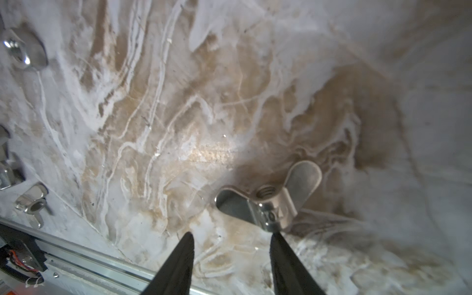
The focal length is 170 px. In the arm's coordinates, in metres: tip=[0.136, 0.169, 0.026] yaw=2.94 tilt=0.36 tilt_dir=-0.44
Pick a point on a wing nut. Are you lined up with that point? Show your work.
Wing nut: at (271, 202)
Where the gripper would land: (242, 219)
Gap right in the picture ≈ 0.019 m
Gap up in the picture ≈ 0.029 m
Picture right, in the arm's axes = (cos(yaw), sin(yaw)) = (cos(2.94), sin(2.94)) = (-0.980, 0.200)
Picture up, in the arm's axes = (-sin(yaw), cos(yaw)) = (-0.200, -0.980)
Move = gap right × picture right + gap up × picture up = 0.019 × (-0.980, 0.200) + 0.029 × (-0.200, -0.980) = (-0.024, -0.025) m
Goal = tip + move = (0.136, 0.169) + (-0.024, -0.025) = (0.112, 0.144) m
Distance to move = √((-0.024)² + (-0.025)²) = 0.035 m
Lined up (within 0.02 m)? 0.035 ≥ 0.02, so no
